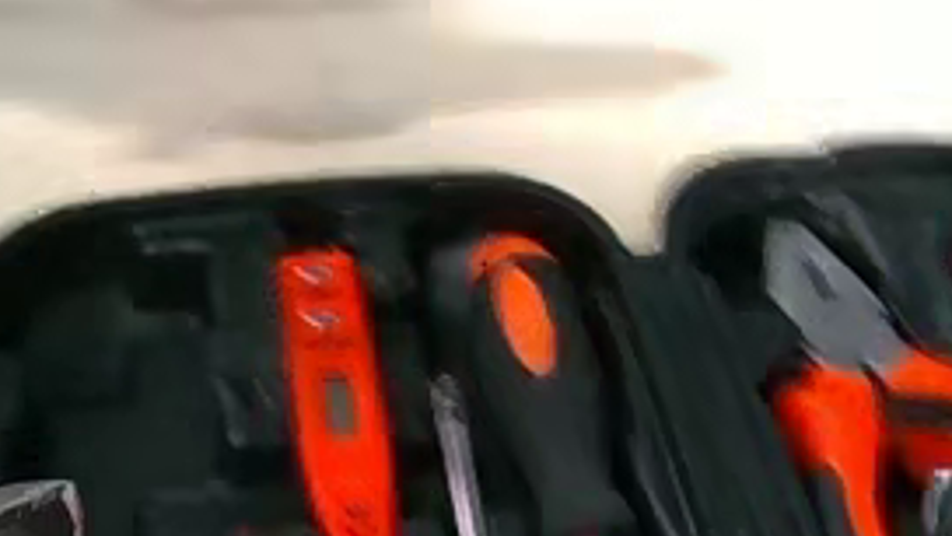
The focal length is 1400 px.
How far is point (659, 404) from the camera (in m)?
0.269
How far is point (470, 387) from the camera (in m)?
0.282
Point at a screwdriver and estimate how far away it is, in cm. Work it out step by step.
Pixel: (341, 422)
Endpoints: (315, 523), (398, 509)
Span in the image = √((398 − 315)² + (523 − 509)²) = 84 px
Physical span ≈ 1.5 cm
Depth = focal length × physical span ÷ span in the image = 1400 × 1.5 ÷ 84 = 25.0 cm
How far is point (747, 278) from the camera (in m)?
0.307
